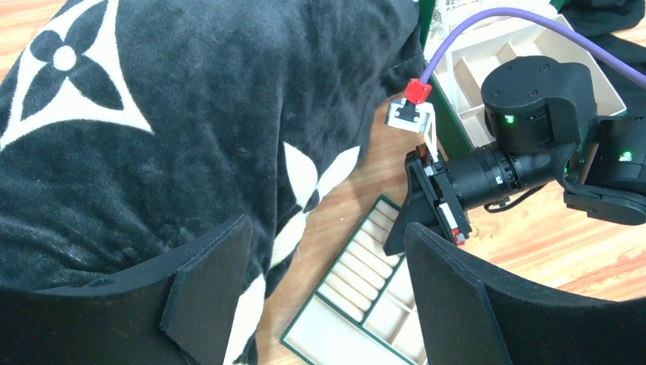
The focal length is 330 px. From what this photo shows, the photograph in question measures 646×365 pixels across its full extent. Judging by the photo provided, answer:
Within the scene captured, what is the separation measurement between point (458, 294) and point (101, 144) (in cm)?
25.4

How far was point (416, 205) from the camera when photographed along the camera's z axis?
1.145 ft

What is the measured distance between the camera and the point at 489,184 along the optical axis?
31.4 centimetres

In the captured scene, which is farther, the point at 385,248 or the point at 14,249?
the point at 385,248

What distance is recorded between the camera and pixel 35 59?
25.6 cm

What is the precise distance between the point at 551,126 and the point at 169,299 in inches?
11.59

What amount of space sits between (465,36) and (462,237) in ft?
0.976

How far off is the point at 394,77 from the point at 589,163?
24.1 cm

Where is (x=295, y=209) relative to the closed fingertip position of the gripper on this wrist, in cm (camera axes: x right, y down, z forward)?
(-3.2, 0.5, 17.3)

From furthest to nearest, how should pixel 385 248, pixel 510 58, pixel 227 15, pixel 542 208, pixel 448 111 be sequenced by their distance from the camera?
pixel 510 58 → pixel 542 208 → pixel 448 111 → pixel 385 248 → pixel 227 15

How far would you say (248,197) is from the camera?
26.8 centimetres

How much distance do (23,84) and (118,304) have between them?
29.4cm

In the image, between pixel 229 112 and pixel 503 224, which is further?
pixel 503 224

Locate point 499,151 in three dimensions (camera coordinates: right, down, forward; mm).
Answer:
(163, -33, 313)

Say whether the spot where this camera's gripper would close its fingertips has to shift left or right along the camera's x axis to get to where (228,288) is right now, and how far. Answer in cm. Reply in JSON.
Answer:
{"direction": "left", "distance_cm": 3.6}

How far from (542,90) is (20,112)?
388 mm

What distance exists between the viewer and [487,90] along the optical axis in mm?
269

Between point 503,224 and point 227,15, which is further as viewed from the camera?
point 503,224

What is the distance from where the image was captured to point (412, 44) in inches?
16.45

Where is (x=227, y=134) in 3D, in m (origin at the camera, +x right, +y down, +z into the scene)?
(-0.079, -0.040, 0.257)

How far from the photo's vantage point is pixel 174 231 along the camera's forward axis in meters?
0.246

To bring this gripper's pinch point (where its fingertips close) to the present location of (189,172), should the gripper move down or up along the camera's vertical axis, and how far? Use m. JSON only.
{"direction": "up", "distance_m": 0.029}

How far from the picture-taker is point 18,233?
21.6 centimetres

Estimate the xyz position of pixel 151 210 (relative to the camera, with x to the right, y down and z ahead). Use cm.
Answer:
(-13.1, 1.8, 24.1)

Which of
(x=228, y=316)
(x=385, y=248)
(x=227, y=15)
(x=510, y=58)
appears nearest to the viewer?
(x=228, y=316)

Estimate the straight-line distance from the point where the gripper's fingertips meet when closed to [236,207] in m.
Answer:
0.134

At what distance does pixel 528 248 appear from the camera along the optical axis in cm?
43.9
